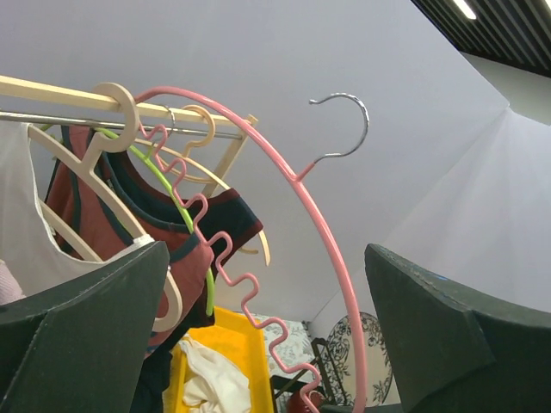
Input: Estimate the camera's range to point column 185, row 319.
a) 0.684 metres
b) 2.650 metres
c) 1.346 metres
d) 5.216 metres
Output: a
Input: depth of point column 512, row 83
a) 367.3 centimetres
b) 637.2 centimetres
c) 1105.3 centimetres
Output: a
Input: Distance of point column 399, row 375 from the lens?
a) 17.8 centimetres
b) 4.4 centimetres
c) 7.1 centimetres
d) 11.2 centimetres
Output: d
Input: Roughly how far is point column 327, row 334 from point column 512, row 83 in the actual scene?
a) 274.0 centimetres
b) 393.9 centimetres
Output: b
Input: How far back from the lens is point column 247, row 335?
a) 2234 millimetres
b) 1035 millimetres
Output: b
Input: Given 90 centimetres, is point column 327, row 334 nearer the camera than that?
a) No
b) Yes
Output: a
